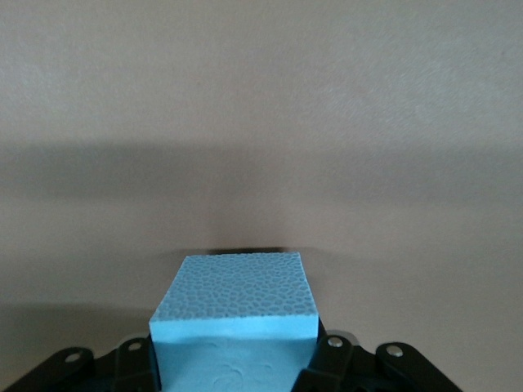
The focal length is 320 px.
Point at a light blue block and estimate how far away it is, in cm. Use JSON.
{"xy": [233, 324], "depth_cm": 10.5}
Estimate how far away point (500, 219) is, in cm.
17.8
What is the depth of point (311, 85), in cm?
16.3
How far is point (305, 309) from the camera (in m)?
0.110
